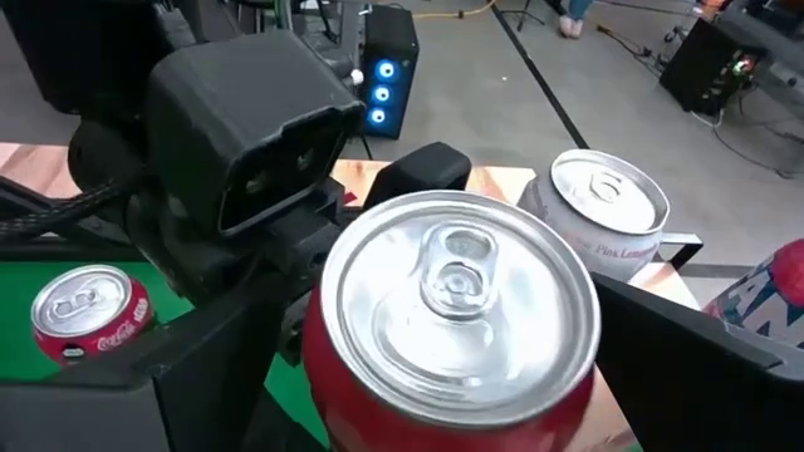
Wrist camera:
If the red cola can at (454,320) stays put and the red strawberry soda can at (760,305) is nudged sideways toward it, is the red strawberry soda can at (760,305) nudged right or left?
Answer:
Left
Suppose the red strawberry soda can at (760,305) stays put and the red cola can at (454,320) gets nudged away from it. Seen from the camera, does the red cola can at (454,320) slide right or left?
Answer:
Left
